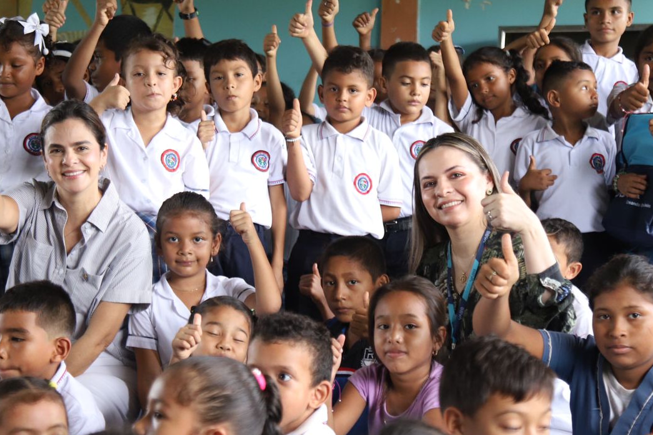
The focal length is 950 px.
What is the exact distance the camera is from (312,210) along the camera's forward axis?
3816mm

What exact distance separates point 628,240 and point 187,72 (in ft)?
6.21

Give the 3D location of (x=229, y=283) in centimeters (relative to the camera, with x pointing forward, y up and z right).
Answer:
(324, -23, -33)

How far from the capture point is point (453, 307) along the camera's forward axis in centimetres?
276

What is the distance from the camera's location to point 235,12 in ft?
24.9

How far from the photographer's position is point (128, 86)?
3.44 metres

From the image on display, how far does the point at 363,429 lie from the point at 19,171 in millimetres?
1602

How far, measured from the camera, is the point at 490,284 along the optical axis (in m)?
2.27

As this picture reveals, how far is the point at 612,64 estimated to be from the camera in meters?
4.39

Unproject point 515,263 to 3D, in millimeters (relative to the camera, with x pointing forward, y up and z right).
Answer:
(2304, -111, 455)

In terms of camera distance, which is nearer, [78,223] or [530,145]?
[78,223]

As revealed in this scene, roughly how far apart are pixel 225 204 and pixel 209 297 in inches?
26.0

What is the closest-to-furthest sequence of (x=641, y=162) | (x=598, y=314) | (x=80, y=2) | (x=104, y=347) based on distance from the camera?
(x=598, y=314) < (x=104, y=347) < (x=641, y=162) < (x=80, y=2)

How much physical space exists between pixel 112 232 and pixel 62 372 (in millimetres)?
602

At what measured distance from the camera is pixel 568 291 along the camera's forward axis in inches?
103

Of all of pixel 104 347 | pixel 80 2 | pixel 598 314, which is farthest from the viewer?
pixel 80 2

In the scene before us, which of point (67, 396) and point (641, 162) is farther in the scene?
point (641, 162)

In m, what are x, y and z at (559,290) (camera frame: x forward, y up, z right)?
(2.59, -0.20, 0.63)

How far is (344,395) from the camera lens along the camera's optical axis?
2600 mm

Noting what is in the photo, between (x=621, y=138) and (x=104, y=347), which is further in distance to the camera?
(x=621, y=138)

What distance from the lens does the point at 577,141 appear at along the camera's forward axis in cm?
388

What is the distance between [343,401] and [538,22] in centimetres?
510

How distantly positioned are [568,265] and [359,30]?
6.70 feet
